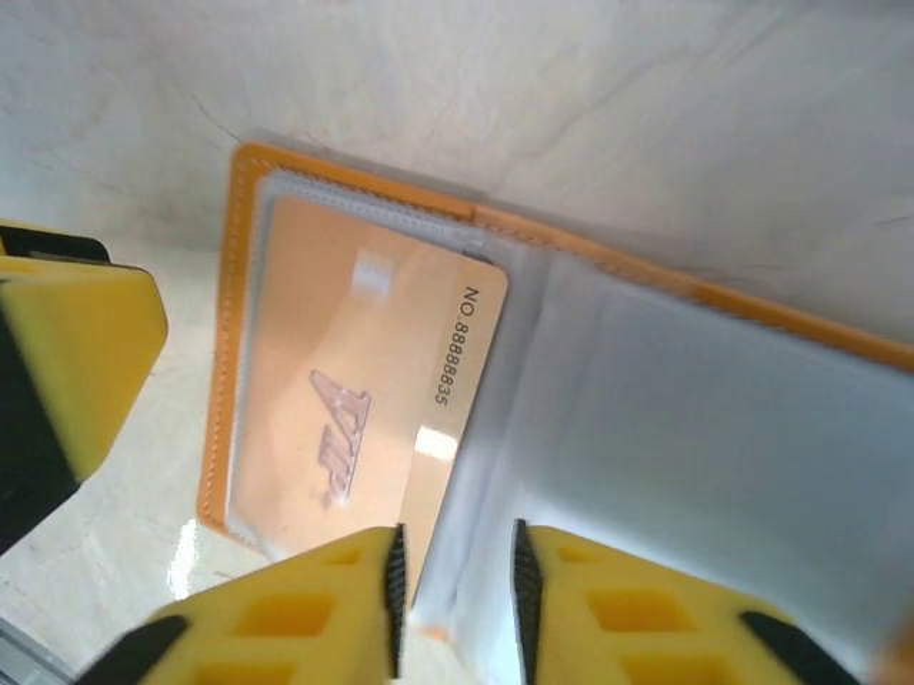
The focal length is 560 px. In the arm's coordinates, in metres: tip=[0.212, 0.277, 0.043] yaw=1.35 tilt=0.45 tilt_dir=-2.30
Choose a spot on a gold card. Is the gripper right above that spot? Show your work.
Gold card: at (373, 324)
Where the gripper would land: (508, 484)
Gap right in the picture ~ -0.031 m
Gap up in the picture ~ 0.032 m
Picture right, in the arm's axes = (cos(yaw), sin(yaw)) = (cos(1.35), sin(1.35)) = (0.219, 0.976)
Picture up, in the arm's axes = (-sin(yaw), cos(yaw)) = (-0.976, 0.219)
Move = gap right * picture right + gap up * picture up = -0.031 * (0.219, 0.976) + 0.032 * (-0.976, 0.219) = (-0.038, -0.023) m
Target = tip + move = (0.212, 0.277) + (-0.038, -0.023) = (0.174, 0.254) m
Length of the move = sqrt((-0.038)**2 + (-0.023)**2) = 0.044 m
Lined up (within 0.02 m)? 0.044 >= 0.02, so no
